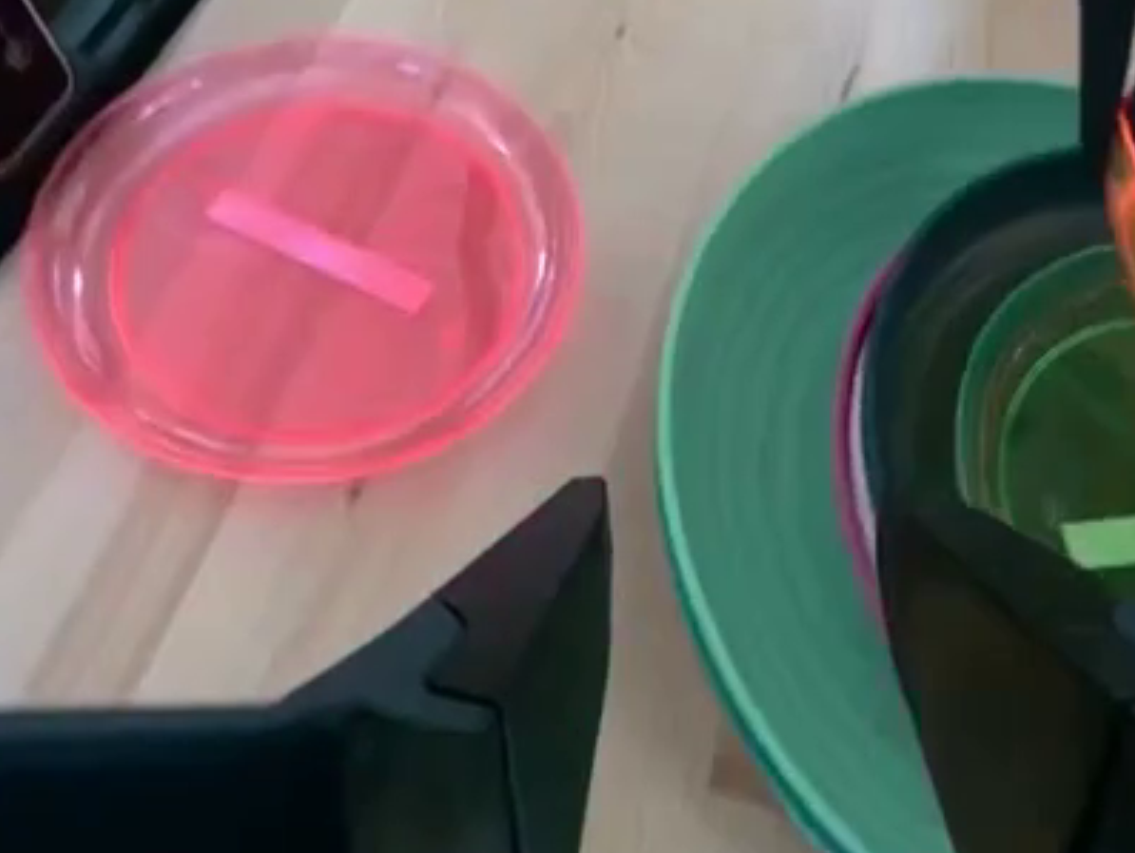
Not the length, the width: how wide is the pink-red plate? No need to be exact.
163 millimetres.
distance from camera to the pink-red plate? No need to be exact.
283 millimetres.
